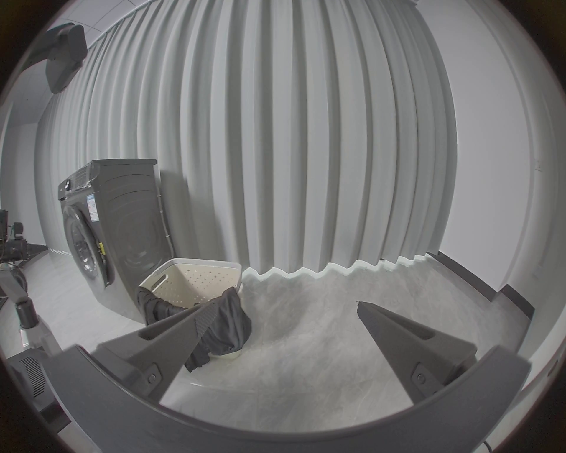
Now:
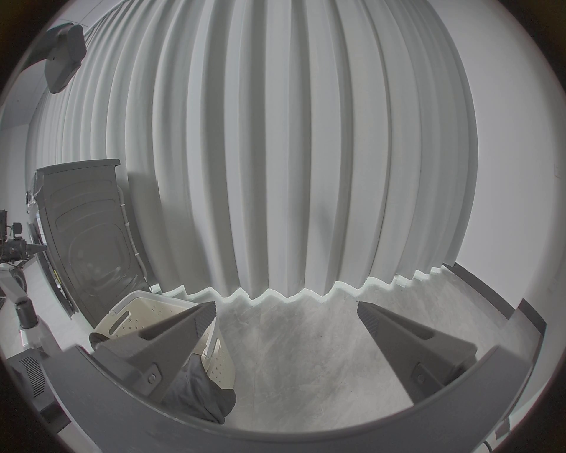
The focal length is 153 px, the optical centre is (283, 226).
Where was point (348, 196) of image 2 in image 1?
[336, 191]
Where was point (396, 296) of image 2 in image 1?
[381, 275]
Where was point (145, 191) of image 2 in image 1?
[174, 186]
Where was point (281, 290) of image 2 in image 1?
[284, 268]
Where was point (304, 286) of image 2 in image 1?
[302, 265]
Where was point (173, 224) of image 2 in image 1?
[199, 213]
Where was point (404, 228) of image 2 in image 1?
[384, 217]
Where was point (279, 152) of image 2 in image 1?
[283, 158]
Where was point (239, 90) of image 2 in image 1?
[253, 111]
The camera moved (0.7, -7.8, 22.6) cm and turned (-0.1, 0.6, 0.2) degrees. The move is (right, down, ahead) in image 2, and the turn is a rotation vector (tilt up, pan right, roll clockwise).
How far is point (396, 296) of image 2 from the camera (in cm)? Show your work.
Match in image 1: (381, 275)
Lens distortion: too large to triangulate
Depth ≈ 78.3 cm
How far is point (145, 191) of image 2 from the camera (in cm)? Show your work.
Match in image 1: (174, 186)
Lens distortion: too large to triangulate
Depth ≈ 63.5 cm
